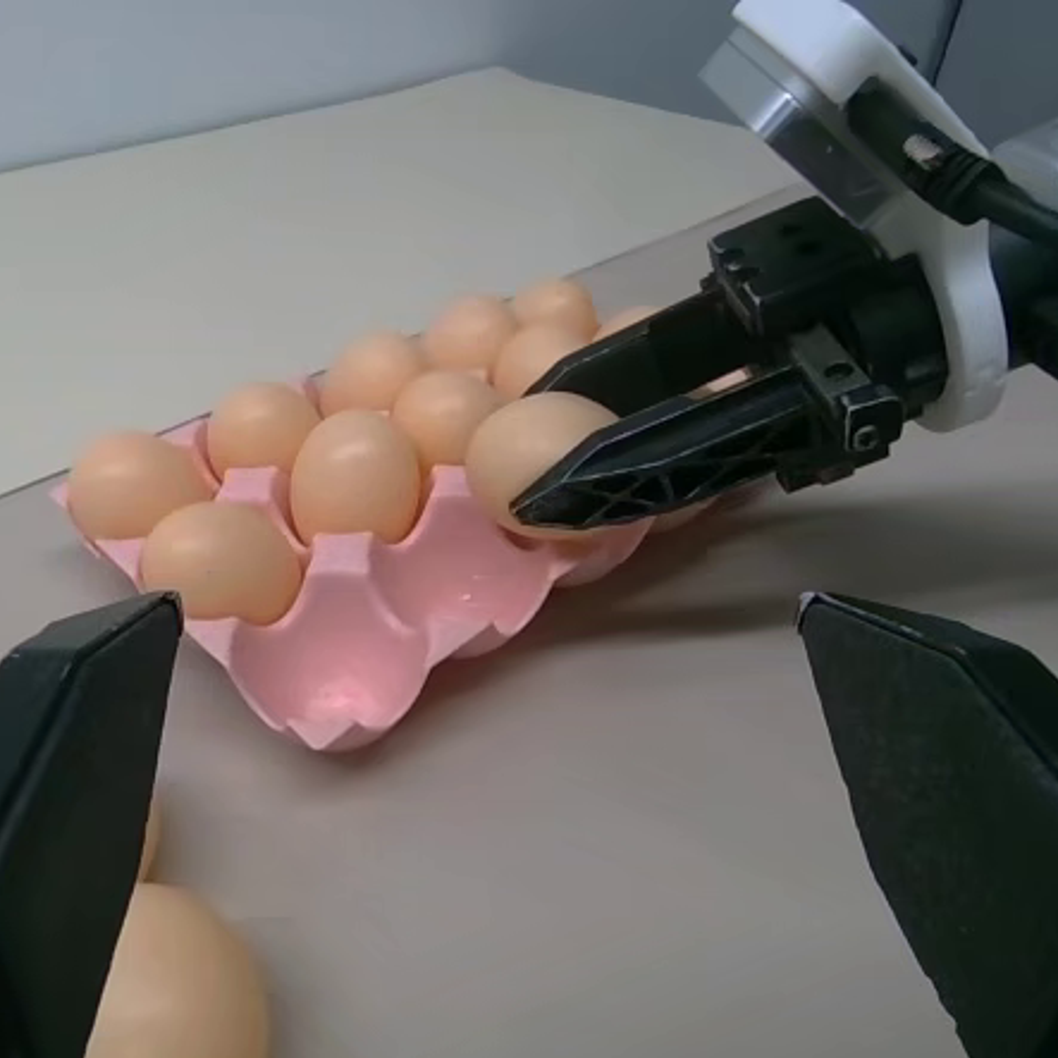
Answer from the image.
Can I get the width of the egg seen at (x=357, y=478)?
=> About 3.8 centimetres, judging by the image.
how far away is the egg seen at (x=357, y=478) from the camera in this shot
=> Close to 26.8 centimetres.
